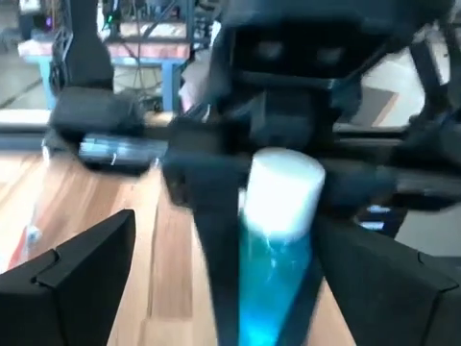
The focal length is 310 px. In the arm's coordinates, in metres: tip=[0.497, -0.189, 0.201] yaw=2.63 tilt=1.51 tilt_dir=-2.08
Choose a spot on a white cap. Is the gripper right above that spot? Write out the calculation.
White cap: pixel (283, 195)
Where the gripper would land: (224, 229)
Offset right in the image ≈ 0.016 m
Offset up in the image ≈ -0.007 m, after correcting for the viewing angle (in raw pixels, the point is above the landing spot)
Image right, in the arm's axes = (cos(yaw), sin(yaw)) = (cos(2.63), sin(2.63)) = (-0.872, 0.490)
Image up, in the arm's axes = (-sin(yaw), cos(yaw)) = (-0.490, -0.872)
Move = offset right * image right + offset up * image up = 0.016 * (-0.872, 0.490) + (-0.007) * (-0.490, -0.872) = (-0.011, 0.014) m
Goal = tip + move = (0.497, -0.189) + (-0.011, 0.014) = (0.486, -0.175) m
Length of the move = sqrt((-0.011)^2 + 0.014^2) = 0.018 m
Lined up (within 0.02 m)? 0.018 < 0.02, so yes
